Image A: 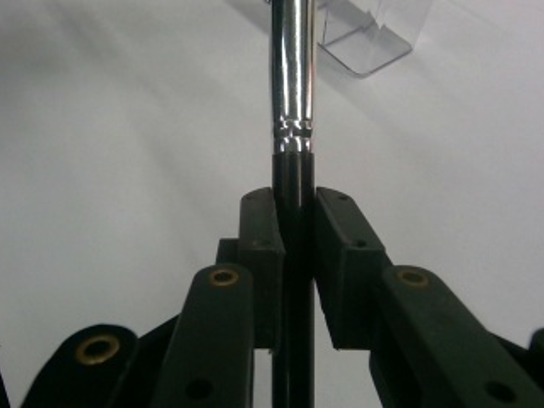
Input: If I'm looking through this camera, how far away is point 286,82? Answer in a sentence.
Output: It's roughly 3.7 inches from the lens.
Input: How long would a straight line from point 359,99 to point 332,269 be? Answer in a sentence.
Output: I'd say 8.2 inches.
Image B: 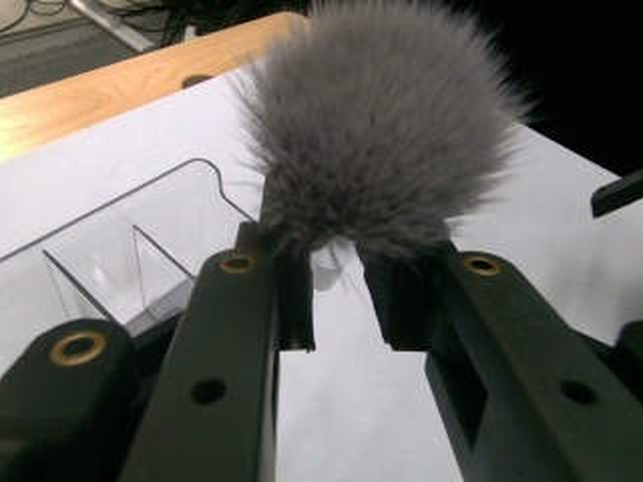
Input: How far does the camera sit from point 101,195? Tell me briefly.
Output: About 12.4 inches from the camera.
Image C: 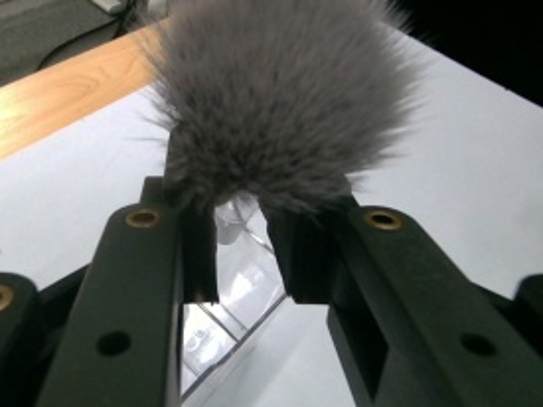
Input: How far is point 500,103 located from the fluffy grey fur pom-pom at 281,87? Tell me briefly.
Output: roughly 19.7 inches
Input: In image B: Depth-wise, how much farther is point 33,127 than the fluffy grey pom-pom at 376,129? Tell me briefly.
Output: By about 11.4 inches.
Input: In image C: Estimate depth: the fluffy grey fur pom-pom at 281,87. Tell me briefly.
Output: 3.3 inches or so.
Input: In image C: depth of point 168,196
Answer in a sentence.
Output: It's roughly 3.5 inches from the lens.
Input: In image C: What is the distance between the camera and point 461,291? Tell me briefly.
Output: Looks like 2.6 inches.
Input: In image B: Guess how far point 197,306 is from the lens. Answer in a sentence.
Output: It's 2.7 inches away.
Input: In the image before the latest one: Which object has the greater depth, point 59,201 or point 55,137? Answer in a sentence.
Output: It's point 55,137.
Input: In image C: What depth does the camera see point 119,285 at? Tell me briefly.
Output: Looks like 2.4 inches.
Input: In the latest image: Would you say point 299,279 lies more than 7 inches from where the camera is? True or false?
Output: False
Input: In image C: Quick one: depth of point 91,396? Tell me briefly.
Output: About 1.8 inches from the camera.
